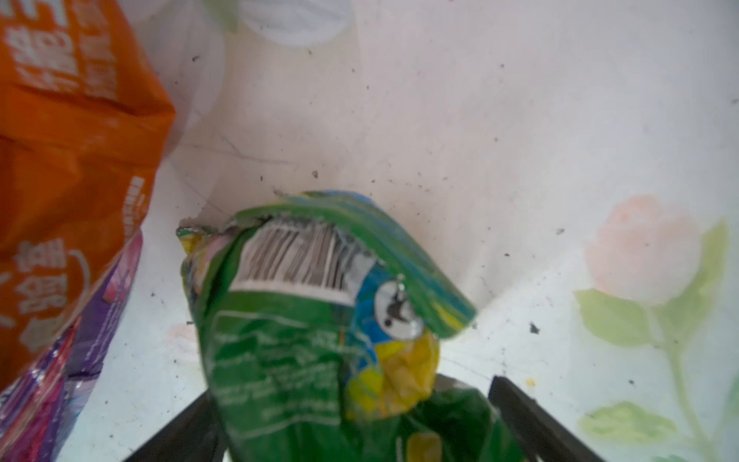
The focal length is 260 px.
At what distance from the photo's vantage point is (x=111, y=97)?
0.218ft

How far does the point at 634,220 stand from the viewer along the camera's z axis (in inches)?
3.98

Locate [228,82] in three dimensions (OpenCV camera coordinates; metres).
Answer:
(-0.052, -0.059, 0.100)

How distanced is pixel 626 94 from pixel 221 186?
0.157 m

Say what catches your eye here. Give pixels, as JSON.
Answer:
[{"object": "green snack", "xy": [304, 320]}]

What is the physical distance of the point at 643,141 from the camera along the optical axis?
0.310 feet

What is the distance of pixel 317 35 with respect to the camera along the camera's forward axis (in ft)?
0.310

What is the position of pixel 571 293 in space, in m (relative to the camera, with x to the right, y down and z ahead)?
(0.089, 0.019, 0.110)

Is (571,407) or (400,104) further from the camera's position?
(571,407)

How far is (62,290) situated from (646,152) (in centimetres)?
19.0

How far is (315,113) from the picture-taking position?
0.101 metres

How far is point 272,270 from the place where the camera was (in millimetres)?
48

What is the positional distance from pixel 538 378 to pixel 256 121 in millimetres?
164

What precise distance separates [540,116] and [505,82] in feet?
0.058

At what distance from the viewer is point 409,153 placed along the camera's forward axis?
0.102 metres

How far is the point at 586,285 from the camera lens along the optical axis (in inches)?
4.28
